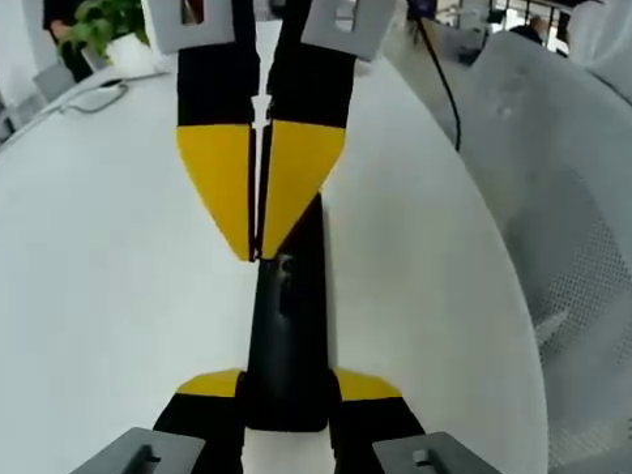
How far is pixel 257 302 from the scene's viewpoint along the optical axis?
13.9cm

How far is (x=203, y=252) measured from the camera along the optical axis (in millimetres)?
171

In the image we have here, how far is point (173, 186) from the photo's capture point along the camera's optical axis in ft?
0.708

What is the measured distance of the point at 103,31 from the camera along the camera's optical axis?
1.048 ft

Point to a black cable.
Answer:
(443, 79)

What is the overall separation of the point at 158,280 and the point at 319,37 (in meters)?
0.161

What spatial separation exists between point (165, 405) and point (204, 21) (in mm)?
161

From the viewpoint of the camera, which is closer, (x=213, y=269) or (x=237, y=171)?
(x=237, y=171)

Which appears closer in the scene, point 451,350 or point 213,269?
point 451,350

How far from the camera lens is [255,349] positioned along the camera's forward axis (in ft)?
0.404

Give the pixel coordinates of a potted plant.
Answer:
[115, 20]

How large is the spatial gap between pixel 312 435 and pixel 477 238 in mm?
171

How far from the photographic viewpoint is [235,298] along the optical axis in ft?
0.495

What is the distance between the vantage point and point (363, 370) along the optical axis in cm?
12.7

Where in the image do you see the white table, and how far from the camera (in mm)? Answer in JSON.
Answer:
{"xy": [56, 287], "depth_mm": 142}

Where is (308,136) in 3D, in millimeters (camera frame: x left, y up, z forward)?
(2, 27, 71)

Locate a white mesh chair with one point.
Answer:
(590, 235)

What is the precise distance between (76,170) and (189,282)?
0.264 m

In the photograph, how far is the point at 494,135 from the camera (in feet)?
0.817

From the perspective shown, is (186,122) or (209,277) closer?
(186,122)

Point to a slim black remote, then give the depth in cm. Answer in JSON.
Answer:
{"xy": [290, 333], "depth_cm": 12.5}

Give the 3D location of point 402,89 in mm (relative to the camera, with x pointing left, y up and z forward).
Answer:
(-142, 231, 380)
